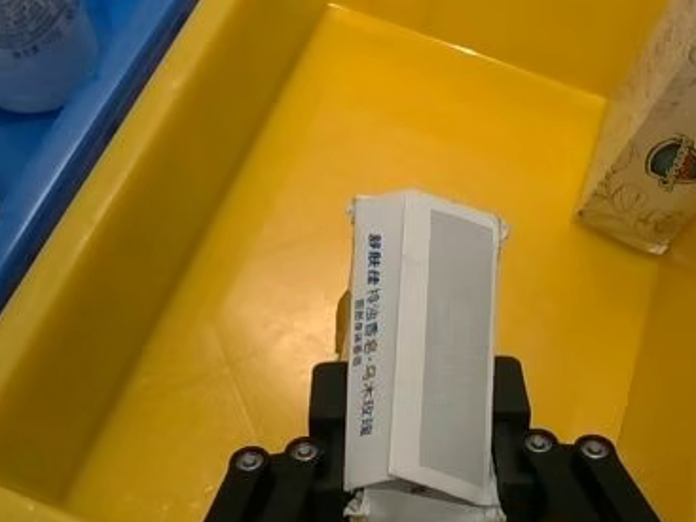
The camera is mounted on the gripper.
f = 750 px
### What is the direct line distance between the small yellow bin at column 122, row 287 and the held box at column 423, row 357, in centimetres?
9.7

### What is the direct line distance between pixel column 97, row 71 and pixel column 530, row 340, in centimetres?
15.6

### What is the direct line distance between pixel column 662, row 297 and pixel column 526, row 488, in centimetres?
12.7

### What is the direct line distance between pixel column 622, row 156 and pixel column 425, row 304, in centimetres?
11.2

